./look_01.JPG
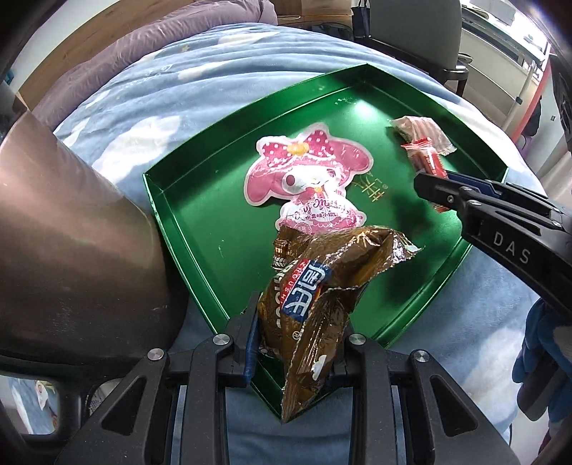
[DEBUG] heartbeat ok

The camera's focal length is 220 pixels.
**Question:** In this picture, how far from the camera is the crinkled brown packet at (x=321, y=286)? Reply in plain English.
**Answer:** 7.3 cm from the camera.

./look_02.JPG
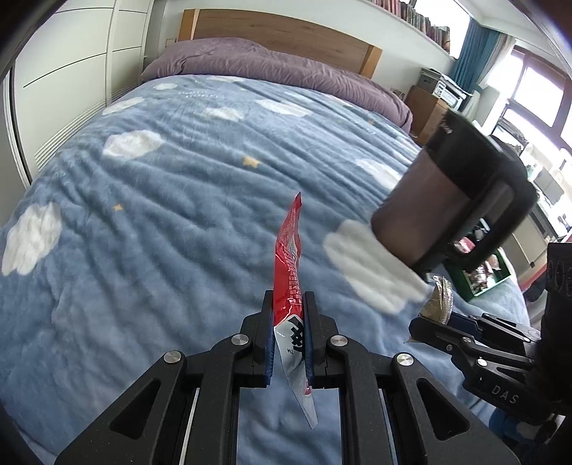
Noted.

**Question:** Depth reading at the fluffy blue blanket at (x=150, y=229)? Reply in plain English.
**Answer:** The fluffy blue blanket at (x=150, y=229) sits about 22.7 cm away.

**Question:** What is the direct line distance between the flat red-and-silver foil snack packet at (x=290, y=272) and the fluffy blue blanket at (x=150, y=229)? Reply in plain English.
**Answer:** 20.3 cm or so.

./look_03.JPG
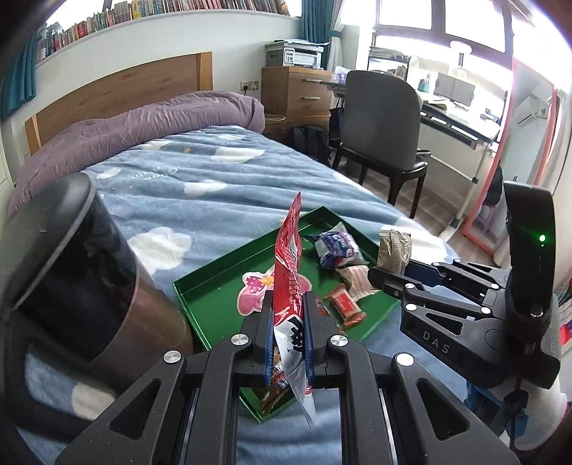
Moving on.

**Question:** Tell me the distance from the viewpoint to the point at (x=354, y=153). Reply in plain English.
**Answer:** 101.9 cm, roughly.

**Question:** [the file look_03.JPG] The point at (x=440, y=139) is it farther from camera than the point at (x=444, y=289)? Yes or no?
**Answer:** yes

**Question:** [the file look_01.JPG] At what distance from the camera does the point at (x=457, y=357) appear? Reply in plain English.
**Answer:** Roughly 10.7 cm from the viewpoint.

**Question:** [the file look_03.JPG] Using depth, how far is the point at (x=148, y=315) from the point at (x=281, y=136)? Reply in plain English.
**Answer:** About 166.4 cm apart.

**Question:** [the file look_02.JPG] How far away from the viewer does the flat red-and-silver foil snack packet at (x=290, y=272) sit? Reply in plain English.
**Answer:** Approximately 11.3 cm.

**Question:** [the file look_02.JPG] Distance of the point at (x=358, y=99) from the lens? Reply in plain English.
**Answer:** The point at (x=358, y=99) sits about 99.0 cm away.

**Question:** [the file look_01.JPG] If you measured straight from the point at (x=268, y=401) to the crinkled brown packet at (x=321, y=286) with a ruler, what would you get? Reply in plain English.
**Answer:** About 7.5 cm.

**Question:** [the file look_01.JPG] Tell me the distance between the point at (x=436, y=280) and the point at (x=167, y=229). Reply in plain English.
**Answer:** I'd say 19.5 cm.

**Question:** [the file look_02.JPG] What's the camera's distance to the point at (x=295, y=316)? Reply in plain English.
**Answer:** It's roughly 10.2 cm from the lens.

